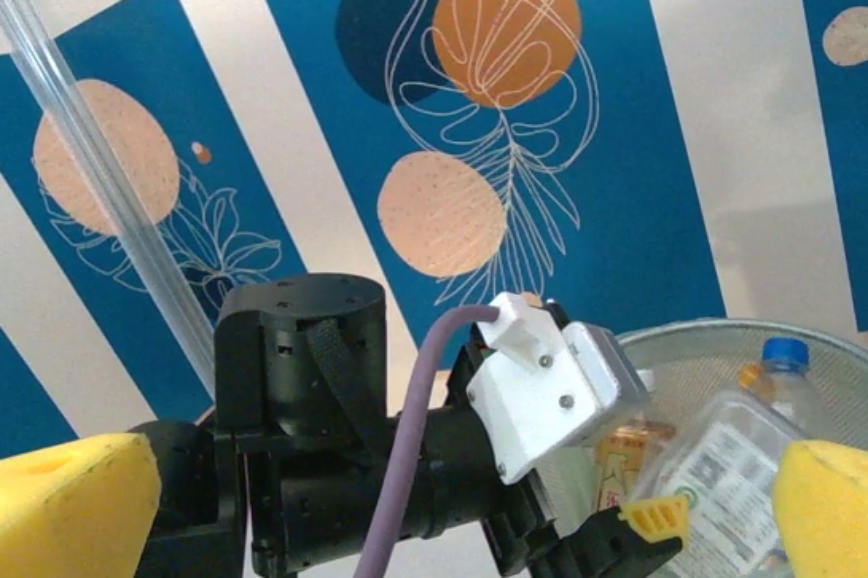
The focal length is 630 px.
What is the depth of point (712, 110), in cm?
61.5
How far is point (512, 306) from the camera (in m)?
0.270
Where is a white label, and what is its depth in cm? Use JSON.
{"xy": [725, 478], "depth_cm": 36.7}
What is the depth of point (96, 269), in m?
0.922
